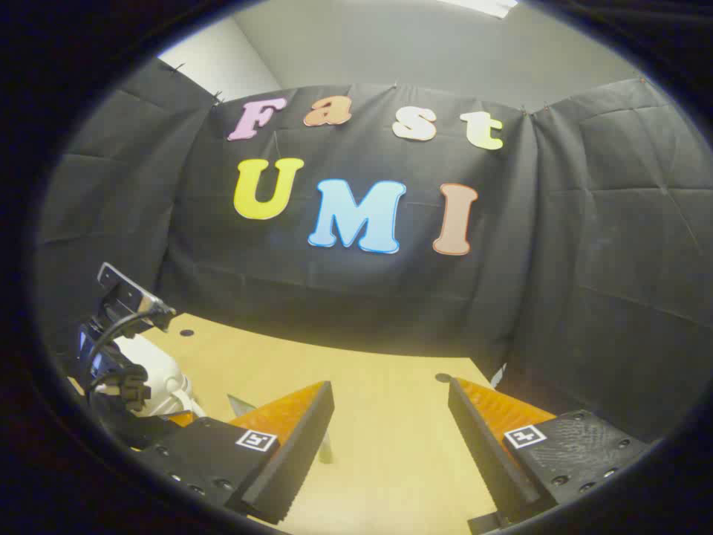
Q: what depth is the spot at column 461, row 229 at
Answer in a sentence.
A: I'd estimate 38.2 in.
Q: Verify: the spot at column 232, row 354 has smaller depth from the camera than the spot at column 545, row 174.
A: yep
Q: Tell me the distance from the viewpoint to the spot at column 384, row 433. Answer in a sentence.
A: That's 14.8 in.
Q: what depth is the spot at column 512, row 341 at
Tell me briefly.
A: About 38.2 in from the camera.
Q: Give the 3D distance separating the spot at column 384, row 433 and the spot at column 512, row 341. Answer in a sentence.
A: It comes to 37.4 in.
Q: quick q: the spot at column 439, row 331 under 30 in from the cam?
A: nope
